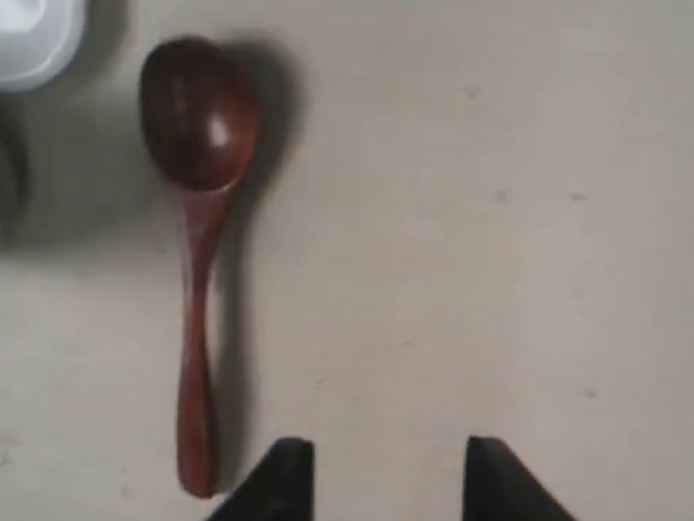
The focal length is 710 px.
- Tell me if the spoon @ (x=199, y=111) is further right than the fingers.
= No
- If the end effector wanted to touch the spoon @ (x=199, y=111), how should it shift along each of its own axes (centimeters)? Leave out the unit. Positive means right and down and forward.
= (-6.0, -4.9, 13.3)
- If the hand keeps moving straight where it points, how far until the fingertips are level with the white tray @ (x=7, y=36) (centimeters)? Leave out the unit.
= 15.9
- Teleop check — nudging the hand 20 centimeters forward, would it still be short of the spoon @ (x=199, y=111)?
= No
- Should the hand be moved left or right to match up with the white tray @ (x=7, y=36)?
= left
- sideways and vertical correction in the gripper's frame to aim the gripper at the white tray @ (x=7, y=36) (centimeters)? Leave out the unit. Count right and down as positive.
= (-12.9, -7.0)
